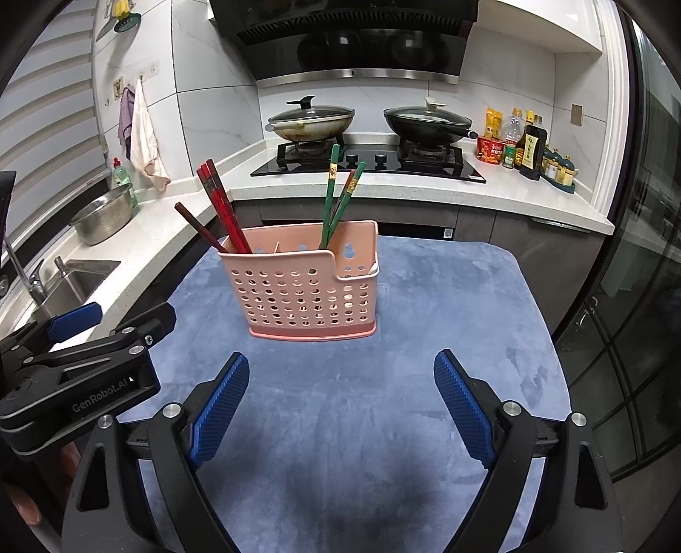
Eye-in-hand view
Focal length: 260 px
How wide does the basket measure (centimetres)?
about 17.7 cm
Checking: how far is the green chopstick near (344, 200) from the blue cloth near (341, 450) (centimetres)?
about 28.0 cm
How far does the camera sit from the basket (centimetres)?
about 30.7 cm
